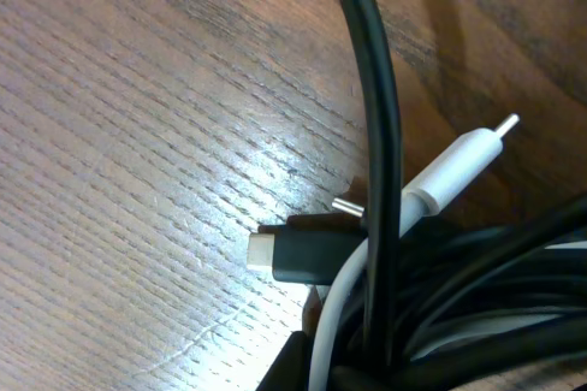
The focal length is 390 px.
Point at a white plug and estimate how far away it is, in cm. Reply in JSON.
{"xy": [451, 172], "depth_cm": 7.2}
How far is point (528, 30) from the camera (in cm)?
6.8
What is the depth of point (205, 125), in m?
0.083
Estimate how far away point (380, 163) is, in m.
0.066
